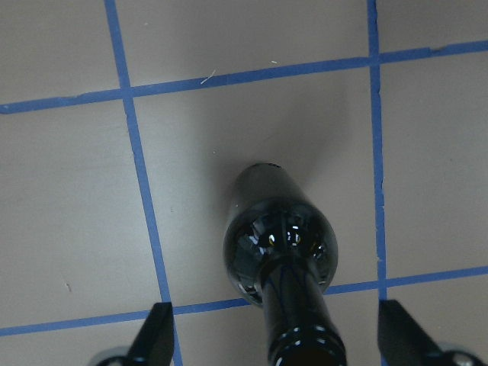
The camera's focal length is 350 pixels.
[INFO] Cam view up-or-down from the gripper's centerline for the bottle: up
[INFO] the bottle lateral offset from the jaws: right 0.007 m
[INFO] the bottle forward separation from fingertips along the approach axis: 0.040 m
